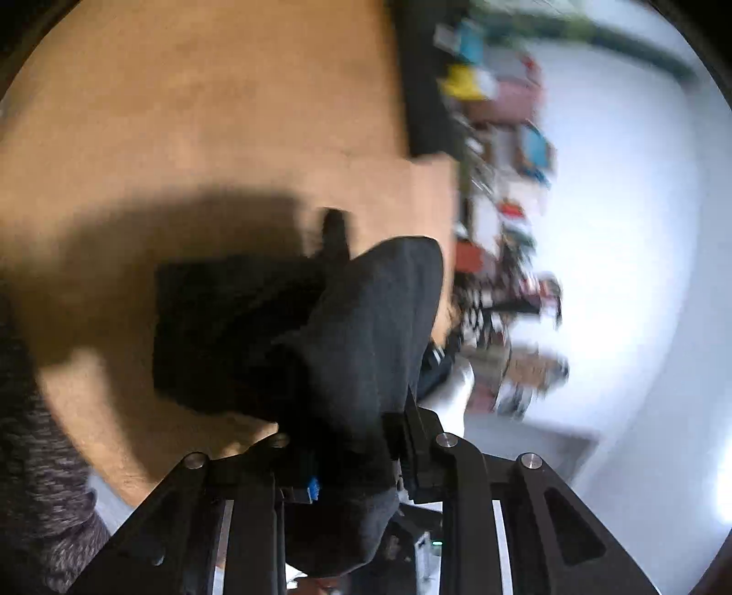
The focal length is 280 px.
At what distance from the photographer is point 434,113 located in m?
0.303

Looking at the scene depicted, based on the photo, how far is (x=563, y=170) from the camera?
183.1cm

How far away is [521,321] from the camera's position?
2.651 m

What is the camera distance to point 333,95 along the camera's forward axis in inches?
7.78

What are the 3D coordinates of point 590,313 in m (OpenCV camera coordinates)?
(2.325, 0.014, 2.191)

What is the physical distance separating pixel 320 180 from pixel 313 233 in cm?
4.7

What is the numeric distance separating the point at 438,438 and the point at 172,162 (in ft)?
0.568

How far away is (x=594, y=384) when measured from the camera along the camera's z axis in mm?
2385

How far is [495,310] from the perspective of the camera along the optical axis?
2.164 meters

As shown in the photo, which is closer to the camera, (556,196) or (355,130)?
(355,130)

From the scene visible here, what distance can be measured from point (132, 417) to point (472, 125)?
263.9 cm

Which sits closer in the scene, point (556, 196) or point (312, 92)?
point (312, 92)

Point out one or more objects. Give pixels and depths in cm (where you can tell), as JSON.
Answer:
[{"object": "speckled grey sleeve", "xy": [41, 458]}, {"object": "wooden table", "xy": [206, 115], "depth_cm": 11.5}]

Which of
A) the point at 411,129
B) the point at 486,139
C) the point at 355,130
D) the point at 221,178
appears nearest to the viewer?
the point at 221,178

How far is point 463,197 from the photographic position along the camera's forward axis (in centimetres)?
216.6

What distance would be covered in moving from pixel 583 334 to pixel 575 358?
30.1 centimetres

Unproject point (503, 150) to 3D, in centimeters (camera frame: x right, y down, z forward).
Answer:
(109.2, -125.9, 173.6)

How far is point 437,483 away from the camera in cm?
6.3
